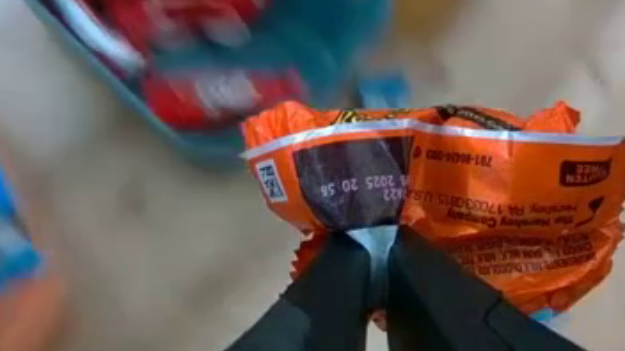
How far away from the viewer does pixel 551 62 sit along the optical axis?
0.394m

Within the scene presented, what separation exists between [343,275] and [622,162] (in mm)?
58

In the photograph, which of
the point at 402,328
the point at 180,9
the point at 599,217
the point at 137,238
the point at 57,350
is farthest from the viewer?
the point at 180,9

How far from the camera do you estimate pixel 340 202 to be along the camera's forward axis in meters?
0.099

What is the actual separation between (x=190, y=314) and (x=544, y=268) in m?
0.229

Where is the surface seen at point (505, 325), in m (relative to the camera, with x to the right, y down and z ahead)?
(0.023, 0.018, 0.068)

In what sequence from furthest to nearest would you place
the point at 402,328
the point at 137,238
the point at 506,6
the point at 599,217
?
the point at 506,6 > the point at 137,238 > the point at 599,217 > the point at 402,328

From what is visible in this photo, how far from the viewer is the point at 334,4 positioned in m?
0.339

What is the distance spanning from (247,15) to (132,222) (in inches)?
5.72

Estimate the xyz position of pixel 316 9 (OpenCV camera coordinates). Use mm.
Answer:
(3, -103, 352)

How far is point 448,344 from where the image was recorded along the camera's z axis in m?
0.065

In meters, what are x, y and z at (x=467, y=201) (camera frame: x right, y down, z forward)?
(0.029, 0.005, 0.106)

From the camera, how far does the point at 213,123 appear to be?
32.7cm

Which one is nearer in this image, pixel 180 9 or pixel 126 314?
pixel 126 314

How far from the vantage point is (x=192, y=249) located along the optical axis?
317 millimetres

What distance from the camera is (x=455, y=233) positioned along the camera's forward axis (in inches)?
4.24

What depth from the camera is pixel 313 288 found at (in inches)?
3.09

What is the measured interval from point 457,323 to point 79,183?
0.961ft

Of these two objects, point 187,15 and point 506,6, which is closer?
point 187,15

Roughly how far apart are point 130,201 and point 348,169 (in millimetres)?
247

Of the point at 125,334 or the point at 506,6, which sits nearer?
the point at 125,334

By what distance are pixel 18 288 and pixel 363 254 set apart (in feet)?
0.855

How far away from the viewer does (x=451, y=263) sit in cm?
8.7
